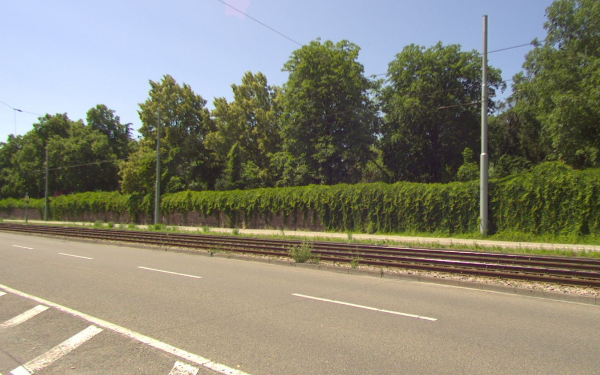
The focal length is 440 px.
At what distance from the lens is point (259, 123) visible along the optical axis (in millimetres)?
44478

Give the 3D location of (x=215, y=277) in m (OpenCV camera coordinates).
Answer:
(-1.91, 2.02, 10.33)

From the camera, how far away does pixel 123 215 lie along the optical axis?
160 feet

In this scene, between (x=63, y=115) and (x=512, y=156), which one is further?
(x=63, y=115)

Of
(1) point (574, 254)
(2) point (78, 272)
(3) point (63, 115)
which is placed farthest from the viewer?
(3) point (63, 115)

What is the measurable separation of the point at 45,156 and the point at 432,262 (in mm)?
75497

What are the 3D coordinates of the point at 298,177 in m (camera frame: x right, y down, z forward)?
(-0.06, -0.68, 31.45)

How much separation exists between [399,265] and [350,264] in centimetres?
166

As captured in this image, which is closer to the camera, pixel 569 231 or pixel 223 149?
pixel 569 231

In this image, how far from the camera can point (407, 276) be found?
9719mm

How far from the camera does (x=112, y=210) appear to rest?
165 feet

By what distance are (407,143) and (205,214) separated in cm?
1760

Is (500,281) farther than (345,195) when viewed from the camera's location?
No

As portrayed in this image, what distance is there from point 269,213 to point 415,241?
565 inches

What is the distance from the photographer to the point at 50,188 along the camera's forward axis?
79751 millimetres

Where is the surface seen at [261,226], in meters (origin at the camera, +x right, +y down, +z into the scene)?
(-2.79, 2.78, 32.87)

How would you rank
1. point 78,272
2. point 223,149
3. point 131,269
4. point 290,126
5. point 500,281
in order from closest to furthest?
point 500,281 → point 78,272 → point 131,269 → point 290,126 → point 223,149

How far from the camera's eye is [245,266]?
12727 millimetres

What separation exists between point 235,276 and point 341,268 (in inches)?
107

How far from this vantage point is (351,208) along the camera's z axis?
26546 millimetres

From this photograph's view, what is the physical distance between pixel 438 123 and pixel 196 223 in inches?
855

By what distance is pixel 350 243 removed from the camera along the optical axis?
2003 centimetres

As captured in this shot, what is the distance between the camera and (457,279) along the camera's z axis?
9.18m
